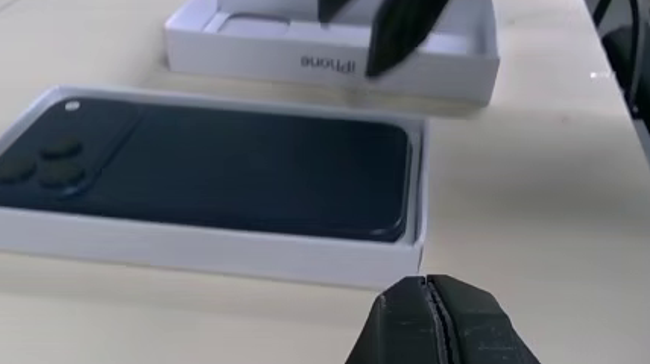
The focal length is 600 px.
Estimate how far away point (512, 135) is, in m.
0.290
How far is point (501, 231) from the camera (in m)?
0.226
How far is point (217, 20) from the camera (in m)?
0.372
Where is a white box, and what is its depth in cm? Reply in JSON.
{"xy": [371, 264], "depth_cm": 20.0}
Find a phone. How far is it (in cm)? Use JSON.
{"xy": [114, 158], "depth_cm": 22.2}
